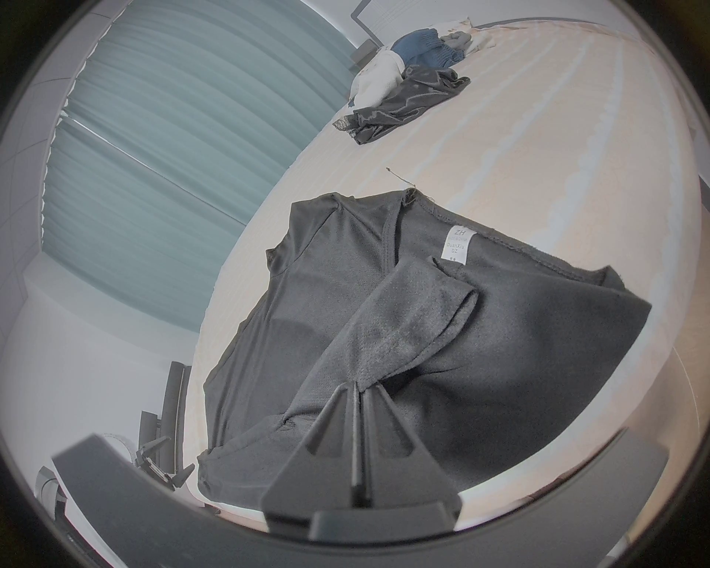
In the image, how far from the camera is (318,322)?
0.607ft

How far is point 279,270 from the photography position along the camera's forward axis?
0.305 meters

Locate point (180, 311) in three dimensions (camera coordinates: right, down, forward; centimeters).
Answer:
(-201.9, 31.3, 172.9)

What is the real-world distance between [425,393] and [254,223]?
42.60 inches

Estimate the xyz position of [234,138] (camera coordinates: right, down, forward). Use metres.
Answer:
(-0.888, -1.077, 1.052)

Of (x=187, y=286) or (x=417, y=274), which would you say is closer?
(x=417, y=274)

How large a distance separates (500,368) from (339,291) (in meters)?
0.143

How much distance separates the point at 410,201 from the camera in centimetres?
17.0

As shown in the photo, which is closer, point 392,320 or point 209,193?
point 392,320

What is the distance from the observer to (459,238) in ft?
0.381

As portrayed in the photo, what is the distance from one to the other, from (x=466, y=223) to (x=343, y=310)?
0.121 metres

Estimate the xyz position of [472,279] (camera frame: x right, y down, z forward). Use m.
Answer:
(0.066, -0.002, 0.097)

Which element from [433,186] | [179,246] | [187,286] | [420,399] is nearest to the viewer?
[420,399]

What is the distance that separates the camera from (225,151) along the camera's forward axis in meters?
1.083

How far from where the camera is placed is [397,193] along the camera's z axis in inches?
7.14

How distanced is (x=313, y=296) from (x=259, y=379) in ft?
0.454

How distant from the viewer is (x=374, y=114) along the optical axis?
27.3 cm

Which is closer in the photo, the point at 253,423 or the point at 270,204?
the point at 253,423

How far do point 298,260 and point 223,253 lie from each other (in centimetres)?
173.5

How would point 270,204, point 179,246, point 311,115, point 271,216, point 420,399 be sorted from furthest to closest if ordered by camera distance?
point 179,246
point 311,115
point 270,204
point 271,216
point 420,399

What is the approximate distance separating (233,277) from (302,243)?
1.988 ft

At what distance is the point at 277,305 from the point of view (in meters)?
0.264

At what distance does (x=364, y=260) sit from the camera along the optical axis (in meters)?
0.179
